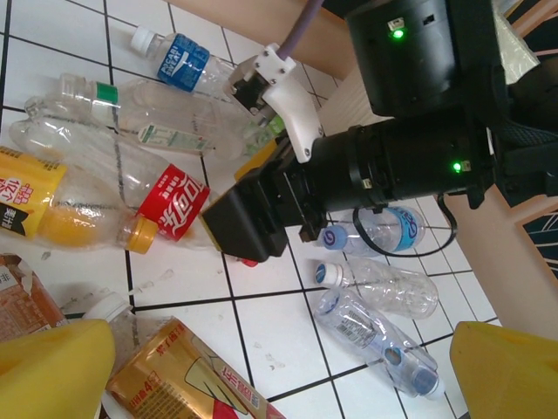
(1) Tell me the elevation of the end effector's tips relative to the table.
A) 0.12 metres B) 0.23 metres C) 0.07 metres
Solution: B) 0.23 metres
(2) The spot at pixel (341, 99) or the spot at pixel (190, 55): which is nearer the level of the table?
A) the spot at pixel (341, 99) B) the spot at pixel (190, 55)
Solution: B) the spot at pixel (190, 55)
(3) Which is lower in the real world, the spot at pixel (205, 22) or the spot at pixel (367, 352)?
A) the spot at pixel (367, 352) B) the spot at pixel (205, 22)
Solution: B) the spot at pixel (205, 22)
